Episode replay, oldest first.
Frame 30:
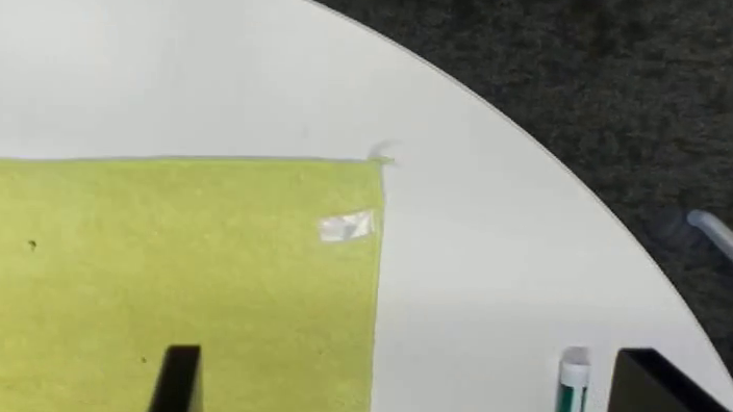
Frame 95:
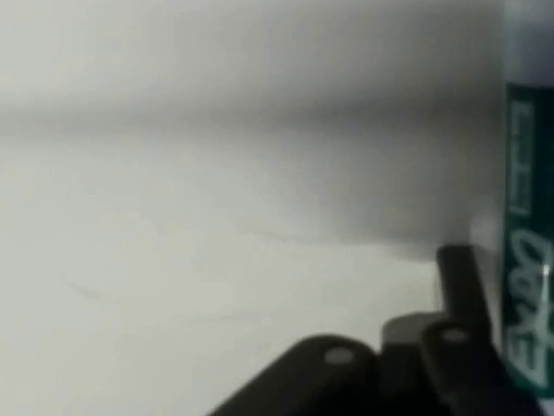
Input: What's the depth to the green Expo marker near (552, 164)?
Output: Approx. 5.8 inches.
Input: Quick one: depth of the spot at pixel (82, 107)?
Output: Approx. 6.8 inches.
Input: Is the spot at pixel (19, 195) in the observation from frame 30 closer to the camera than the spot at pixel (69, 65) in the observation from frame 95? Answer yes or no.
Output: No.
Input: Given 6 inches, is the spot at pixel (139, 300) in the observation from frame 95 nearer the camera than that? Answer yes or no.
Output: No.
